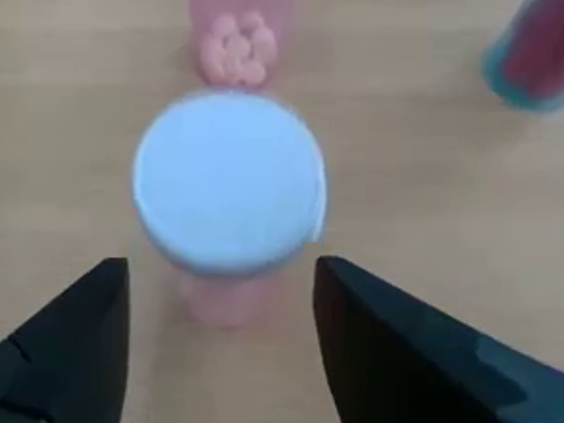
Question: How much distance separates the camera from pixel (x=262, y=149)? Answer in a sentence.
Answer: Looking through the camera, pixel (x=262, y=149) is about 86mm away.

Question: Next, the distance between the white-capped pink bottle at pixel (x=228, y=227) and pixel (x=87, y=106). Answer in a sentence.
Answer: Taking depth into account, the white-capped pink bottle at pixel (x=228, y=227) and pixel (x=87, y=106) are 88mm apart.

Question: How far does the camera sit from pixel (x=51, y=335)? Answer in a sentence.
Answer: The depth at pixel (x=51, y=335) is 73mm.

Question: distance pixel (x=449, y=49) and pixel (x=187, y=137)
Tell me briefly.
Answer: Straight-line distance, pixel (x=449, y=49) to pixel (x=187, y=137): 105mm.

